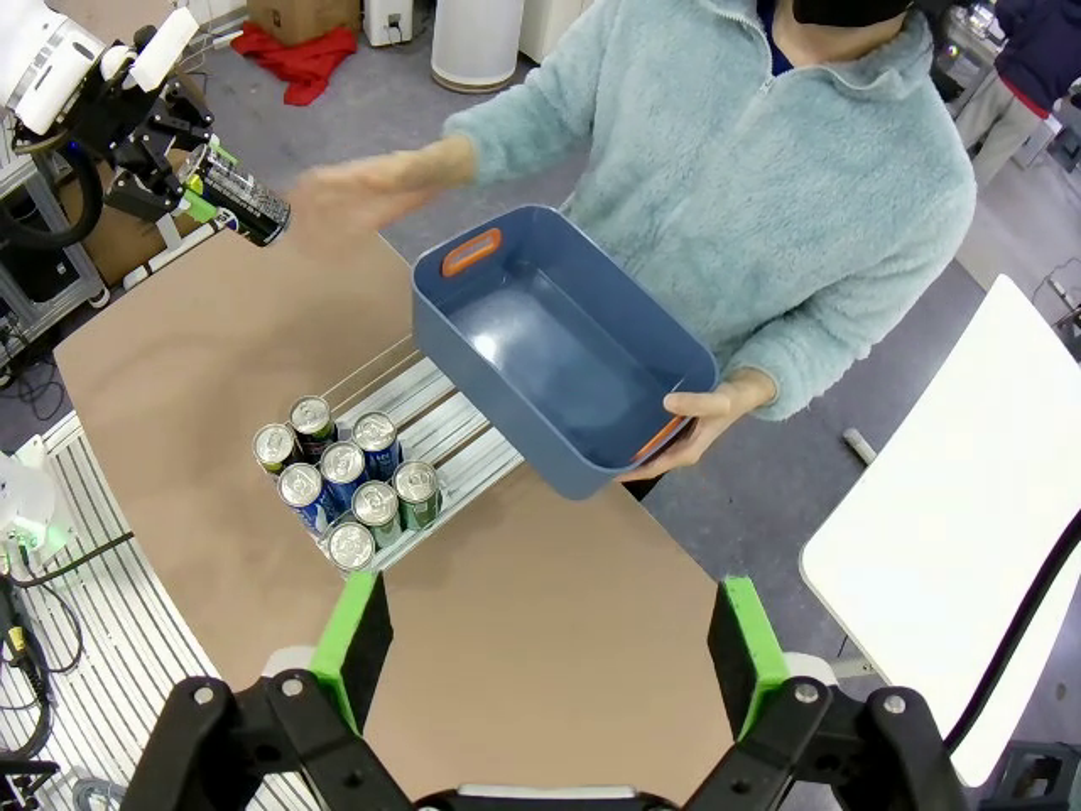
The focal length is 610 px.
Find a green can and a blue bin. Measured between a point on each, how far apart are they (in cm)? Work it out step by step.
Green can: pixel (414, 480), depth ≈ 67.0 cm
Blue bin: pixel (564, 353), depth ≈ 66.9 cm
Offset in the image plane ≈ 22.0 cm
Depth offset = 67.0 - 66.9 = 0.1 cm
Total distance = √(offset in the image plane² + depth offset²) = √(22.0² + 0.1²) = 22.0 cm
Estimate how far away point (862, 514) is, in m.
0.90
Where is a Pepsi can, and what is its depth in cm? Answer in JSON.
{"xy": [343, 460], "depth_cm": 66.6}
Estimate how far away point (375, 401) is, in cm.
85.2
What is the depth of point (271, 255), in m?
0.94
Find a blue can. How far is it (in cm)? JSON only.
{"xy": [301, 489], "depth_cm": 64.4}
